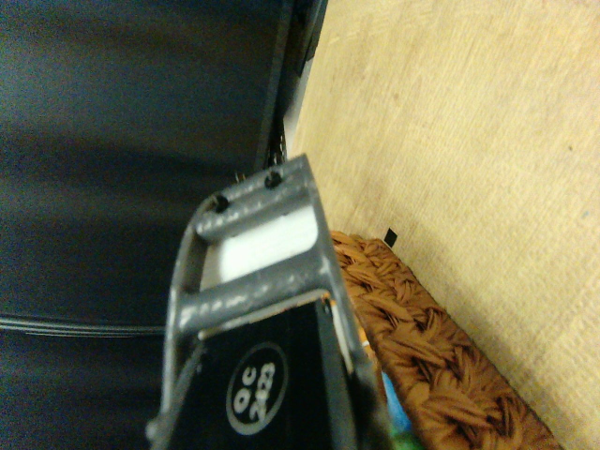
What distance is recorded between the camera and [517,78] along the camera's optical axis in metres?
0.146

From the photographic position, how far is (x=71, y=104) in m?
0.401

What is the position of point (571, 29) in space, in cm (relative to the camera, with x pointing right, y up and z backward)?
(13.1, 8.1, -12.1)

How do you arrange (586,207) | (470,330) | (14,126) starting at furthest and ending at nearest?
(14,126) → (470,330) → (586,207)

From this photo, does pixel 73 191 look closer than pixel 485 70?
No

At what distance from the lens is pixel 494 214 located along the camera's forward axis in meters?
0.153

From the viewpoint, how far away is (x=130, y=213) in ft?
1.584

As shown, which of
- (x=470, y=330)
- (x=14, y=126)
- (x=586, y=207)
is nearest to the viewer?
(x=586, y=207)

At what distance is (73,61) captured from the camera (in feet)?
1.247

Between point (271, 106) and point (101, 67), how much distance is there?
25.9 cm

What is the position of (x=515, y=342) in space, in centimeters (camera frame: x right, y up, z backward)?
(11.3, -7.1, -13.6)

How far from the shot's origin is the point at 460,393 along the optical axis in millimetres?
115

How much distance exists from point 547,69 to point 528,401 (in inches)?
6.36

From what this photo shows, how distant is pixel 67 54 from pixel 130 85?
0.089m

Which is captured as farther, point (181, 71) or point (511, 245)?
point (181, 71)

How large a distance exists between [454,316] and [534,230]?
0.071 metres

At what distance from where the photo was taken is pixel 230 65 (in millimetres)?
433

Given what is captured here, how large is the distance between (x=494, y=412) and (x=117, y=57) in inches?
20.89

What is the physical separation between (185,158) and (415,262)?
40.0cm

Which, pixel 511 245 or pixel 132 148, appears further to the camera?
pixel 132 148

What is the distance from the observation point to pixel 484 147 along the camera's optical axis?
0.530 ft

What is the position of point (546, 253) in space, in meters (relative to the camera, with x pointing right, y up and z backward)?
(0.120, -0.024, -0.128)

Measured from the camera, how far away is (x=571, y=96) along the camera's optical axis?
0.122m
